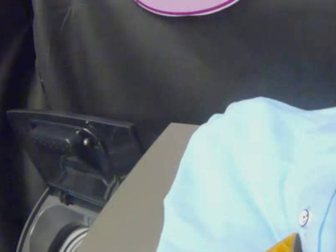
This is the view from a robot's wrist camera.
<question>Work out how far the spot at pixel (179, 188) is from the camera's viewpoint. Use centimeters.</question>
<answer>Around 18.8 cm.</answer>
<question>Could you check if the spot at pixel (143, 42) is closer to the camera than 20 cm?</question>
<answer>no</answer>
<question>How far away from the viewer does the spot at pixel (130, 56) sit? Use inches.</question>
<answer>The depth is 20.1 in.</answer>
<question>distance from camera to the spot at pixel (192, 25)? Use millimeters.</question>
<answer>Somewhere near 406 mm.</answer>
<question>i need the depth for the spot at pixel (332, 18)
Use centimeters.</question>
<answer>Depth: 28.3 cm.</answer>
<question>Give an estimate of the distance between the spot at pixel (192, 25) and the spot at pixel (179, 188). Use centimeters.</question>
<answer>Estimated: 31.1 cm.</answer>
